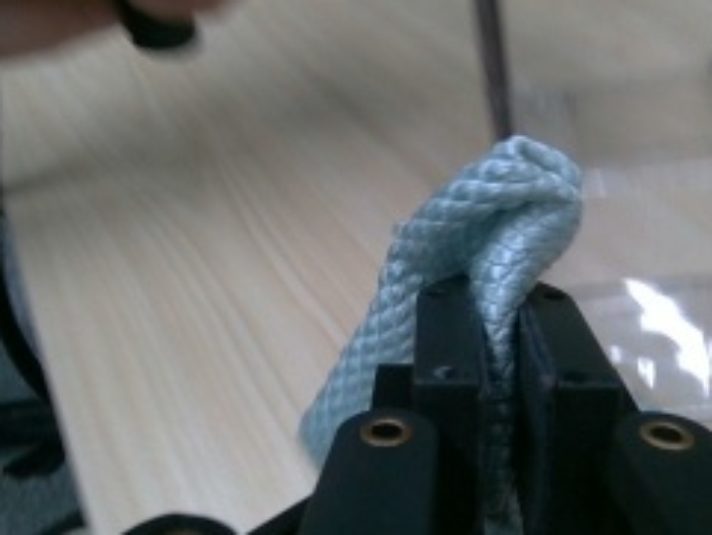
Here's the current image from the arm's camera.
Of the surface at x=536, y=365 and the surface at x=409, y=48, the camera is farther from the surface at x=409, y=48.
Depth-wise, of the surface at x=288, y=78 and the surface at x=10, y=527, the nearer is the surface at x=288, y=78.
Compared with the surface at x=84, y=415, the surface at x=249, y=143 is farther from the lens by 74 mm.
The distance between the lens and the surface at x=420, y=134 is 250 mm.
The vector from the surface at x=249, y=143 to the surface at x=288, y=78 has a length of 47 mm.
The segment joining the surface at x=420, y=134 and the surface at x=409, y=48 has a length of 66 mm.
